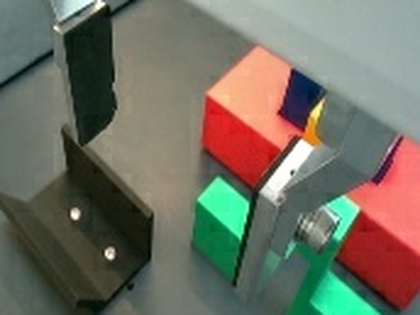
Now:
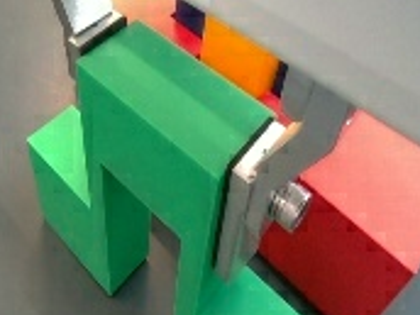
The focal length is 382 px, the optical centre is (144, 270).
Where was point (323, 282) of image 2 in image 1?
[382, 275]
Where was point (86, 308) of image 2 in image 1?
[239, 298]
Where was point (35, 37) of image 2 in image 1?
[168, 120]
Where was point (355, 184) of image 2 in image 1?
[400, 219]
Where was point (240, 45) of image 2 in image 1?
hidden
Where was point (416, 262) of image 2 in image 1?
out of view
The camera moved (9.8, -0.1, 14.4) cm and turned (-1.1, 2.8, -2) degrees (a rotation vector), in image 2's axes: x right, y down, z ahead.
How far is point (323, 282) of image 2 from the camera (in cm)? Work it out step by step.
In image 1: (382, 275)
Lens distortion: small
Corrected for the turn = (382, 275) rotated by (1.1, -2.8, 2) degrees = (357, 275)
Parallax in x = 357 - 323 = 34 px
Pixels from centre = 357 - 144 = 213 px
Depth = (focal length * move right - pixels from centre * move ahead) / parallax = (382 * 9.8 - 213 * 14.4) / 34 = (3743.6 - 3067.2) / 34 = 676.4 / 34 = 19.9 cm
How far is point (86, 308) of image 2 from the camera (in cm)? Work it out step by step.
In image 1: (239, 298)
Lens distortion: small, but non-square pixels can throw off triangulation
Depth by eye ≈ 20.3 cm
